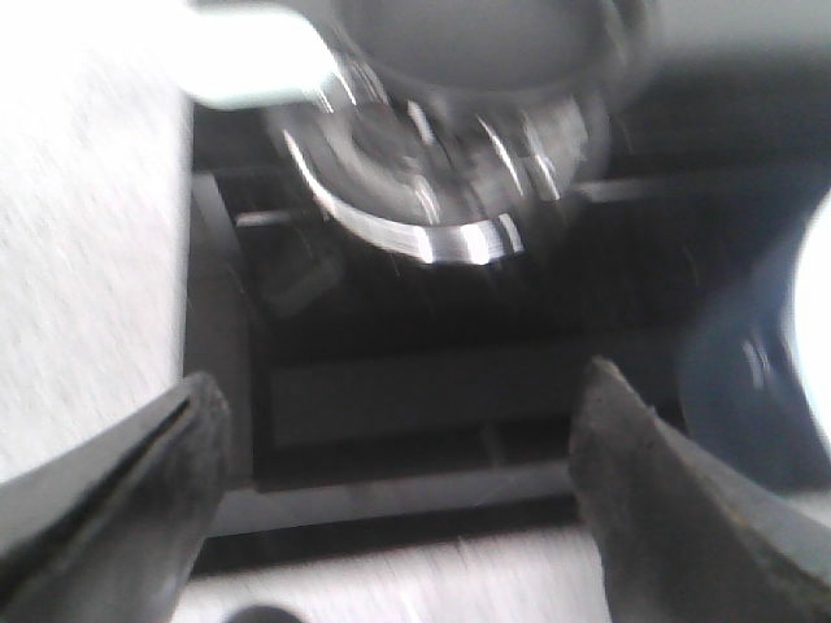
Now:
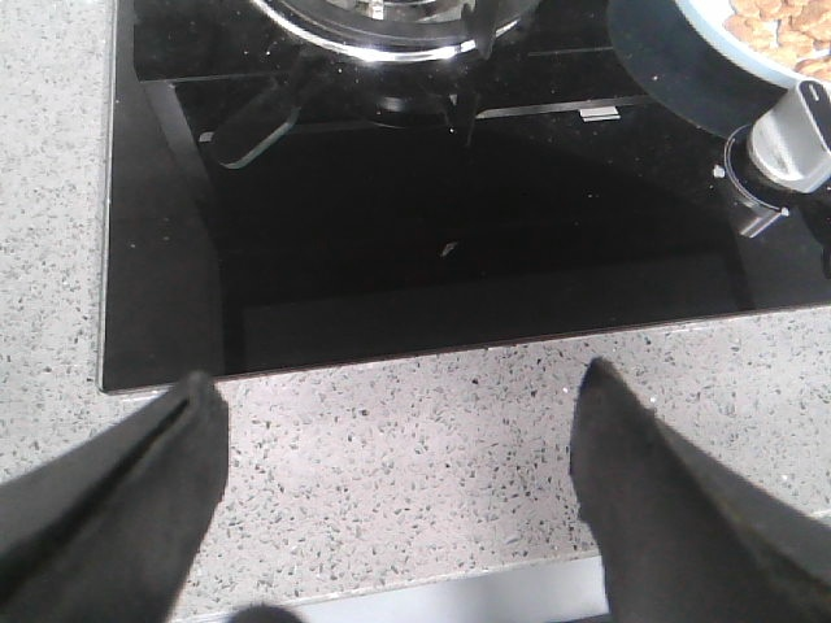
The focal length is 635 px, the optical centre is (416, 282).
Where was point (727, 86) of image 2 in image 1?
[758, 257]
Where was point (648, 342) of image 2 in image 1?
hidden
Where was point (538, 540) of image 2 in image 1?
out of view
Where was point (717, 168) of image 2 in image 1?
[749, 346]
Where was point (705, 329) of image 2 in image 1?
hidden
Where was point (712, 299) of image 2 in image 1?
hidden
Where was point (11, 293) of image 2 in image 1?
hidden
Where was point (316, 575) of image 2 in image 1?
out of view
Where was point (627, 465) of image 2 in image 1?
on the gripper
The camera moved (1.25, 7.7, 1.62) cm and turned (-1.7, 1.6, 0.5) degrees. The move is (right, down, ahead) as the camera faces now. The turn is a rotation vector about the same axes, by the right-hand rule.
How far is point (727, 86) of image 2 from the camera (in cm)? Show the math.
In image 1: (758, 257)
Lens distortion: small
Corrected for the turn = (758, 257) rotated by (1.7, -1.6, -0.5) degrees = (736, 236)
Shift in y = 236 - 86 = 150 px
Pixels from centre = 236 - 282 = -46 px
Depth = (focal length × move down - pixels from centre × move ahead) / shift = (635 × 7.7 - (-46) × 1.62) / 150 = (4889.5 - (-74.52)) / 150 = 4964.02 / 150 = 33.1 cm
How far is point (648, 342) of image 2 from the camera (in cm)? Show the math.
In image 1: hidden, so can't triangulate
Depth by eye ≈ 27.7 cm
